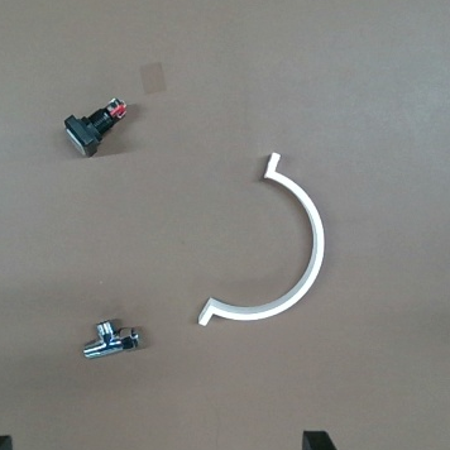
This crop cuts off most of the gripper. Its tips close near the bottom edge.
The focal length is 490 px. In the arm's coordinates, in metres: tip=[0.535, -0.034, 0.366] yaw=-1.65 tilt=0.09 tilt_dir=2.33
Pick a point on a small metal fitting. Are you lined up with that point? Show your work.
Small metal fitting: at (124, 339)
Going straight down, the gripper lands at: (201, 265)
Offset right in the picture ≈ -0.084 m
Offset up in the picture ≈ -0.078 m
Picture right, in the arm's axes = (cos(yaw), sin(yaw)) = (cos(-1.65), sin(-1.65)) = (-0.079, -0.997)
Picture up, in the arm's axes = (-sin(yaw), cos(yaw)) = (0.997, -0.079)
Move = offset right × picture right + offset up × picture up = -0.084 × (-0.079, -0.997) + (-0.078) × (0.997, -0.079) = (-0.071, 0.090) m
Goal = tip + move = (0.535, -0.034) + (-0.071, 0.090) = (0.464, 0.056) m
Distance to move = √((-0.071)² + 0.090²) = 0.115 m
Lined up (within 0.02 m)? 0.115 ≥ 0.02, so no
